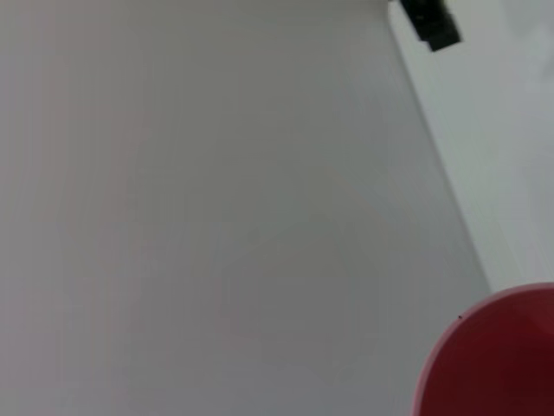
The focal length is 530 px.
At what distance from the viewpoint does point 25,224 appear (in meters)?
0.445

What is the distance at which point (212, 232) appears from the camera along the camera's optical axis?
0.478 meters

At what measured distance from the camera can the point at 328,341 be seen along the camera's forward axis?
45.1 centimetres

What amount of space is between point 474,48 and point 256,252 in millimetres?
266

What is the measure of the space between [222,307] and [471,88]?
299 mm

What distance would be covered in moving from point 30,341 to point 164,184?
0.171m

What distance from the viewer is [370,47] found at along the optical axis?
2.087 ft

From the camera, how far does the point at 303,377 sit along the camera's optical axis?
43.3 centimetres

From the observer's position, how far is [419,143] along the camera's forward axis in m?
0.572

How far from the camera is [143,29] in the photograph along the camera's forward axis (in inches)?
22.29

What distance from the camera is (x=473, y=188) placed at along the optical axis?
1.628ft

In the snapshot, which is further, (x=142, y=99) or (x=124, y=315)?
(x=142, y=99)

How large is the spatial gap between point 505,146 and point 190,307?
0.295 meters

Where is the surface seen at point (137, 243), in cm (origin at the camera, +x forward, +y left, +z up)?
(46.0, 11.6, -2.9)

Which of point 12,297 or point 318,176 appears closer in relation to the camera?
point 12,297

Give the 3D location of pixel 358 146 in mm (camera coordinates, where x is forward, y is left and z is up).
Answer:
(562, -93, 68)
